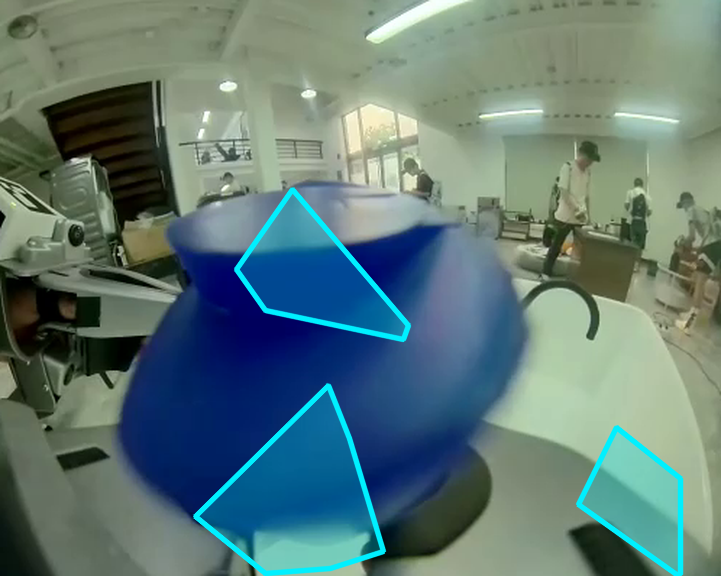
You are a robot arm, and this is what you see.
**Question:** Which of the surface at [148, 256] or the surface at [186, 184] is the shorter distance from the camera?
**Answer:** The surface at [148, 256]

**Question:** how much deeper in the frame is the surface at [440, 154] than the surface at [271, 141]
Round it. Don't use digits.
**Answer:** Three hundred thirty-three centimetres

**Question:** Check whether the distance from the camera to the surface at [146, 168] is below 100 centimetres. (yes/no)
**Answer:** No

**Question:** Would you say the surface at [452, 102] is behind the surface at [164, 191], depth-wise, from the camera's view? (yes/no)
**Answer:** Yes

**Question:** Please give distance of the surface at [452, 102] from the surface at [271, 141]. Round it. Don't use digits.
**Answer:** Three hundred sixty-two centimetres

